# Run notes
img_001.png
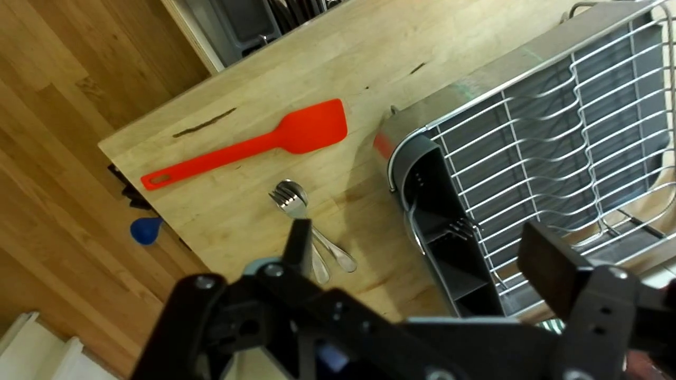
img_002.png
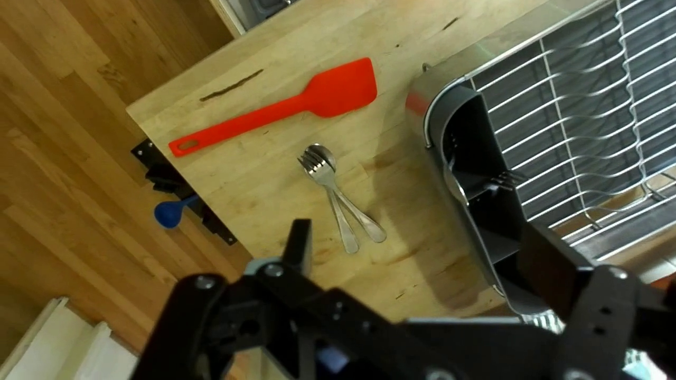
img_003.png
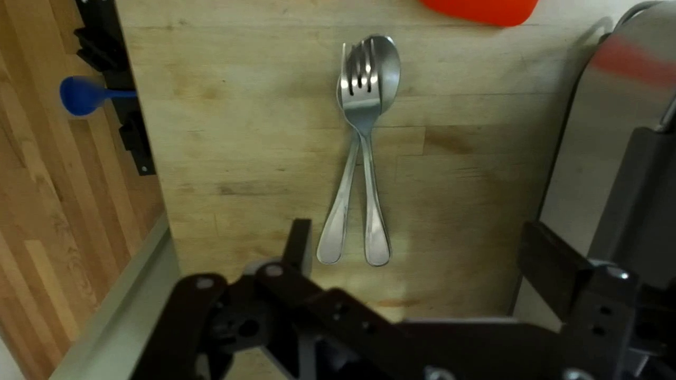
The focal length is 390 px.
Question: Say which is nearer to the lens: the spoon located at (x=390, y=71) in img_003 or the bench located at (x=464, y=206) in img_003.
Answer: the spoon

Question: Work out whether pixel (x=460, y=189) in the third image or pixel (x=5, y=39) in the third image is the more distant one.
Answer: pixel (x=5, y=39) in the third image

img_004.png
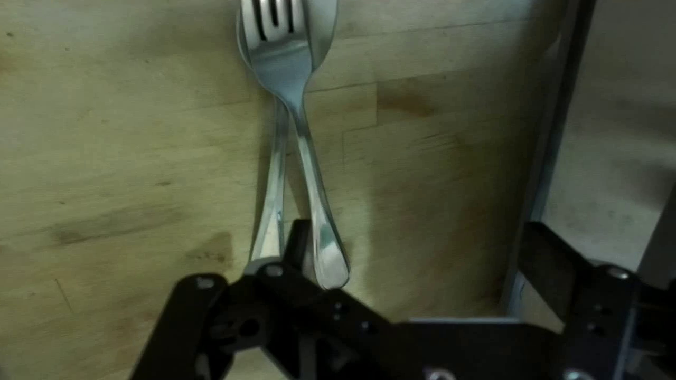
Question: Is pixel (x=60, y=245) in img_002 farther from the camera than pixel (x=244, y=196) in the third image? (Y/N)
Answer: Y

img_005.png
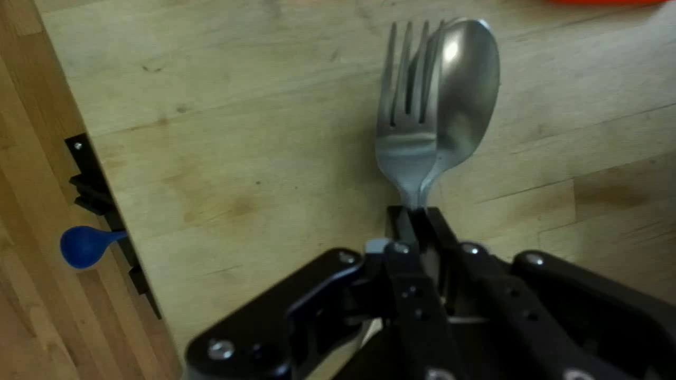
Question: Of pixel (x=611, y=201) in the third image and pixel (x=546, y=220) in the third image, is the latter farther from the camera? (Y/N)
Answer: Y

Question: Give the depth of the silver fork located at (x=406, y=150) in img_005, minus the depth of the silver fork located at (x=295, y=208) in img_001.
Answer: -37.3 cm

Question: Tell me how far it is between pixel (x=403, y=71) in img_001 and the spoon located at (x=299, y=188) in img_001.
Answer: roughly 19.7 cm

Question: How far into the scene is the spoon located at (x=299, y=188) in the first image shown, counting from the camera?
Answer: roughly 50.7 cm

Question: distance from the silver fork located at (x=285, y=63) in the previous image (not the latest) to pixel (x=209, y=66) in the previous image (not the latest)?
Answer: roughly 3.2 cm

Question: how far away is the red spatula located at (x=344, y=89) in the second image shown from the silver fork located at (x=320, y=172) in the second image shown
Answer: roughly 11.2 cm

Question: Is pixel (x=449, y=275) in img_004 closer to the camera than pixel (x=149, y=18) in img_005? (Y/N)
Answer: N

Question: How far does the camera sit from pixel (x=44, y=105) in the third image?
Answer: roughly 114.1 cm

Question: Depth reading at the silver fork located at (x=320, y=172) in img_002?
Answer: roughly 50.8 cm

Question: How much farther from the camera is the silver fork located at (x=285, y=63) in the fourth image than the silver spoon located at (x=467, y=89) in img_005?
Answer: 2.5 cm

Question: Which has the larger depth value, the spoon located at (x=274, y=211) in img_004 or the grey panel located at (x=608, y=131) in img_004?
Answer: the spoon

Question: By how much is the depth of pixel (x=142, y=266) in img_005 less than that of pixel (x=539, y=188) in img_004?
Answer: 3.5 cm

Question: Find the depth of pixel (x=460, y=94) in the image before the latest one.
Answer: roughly 22.2 cm

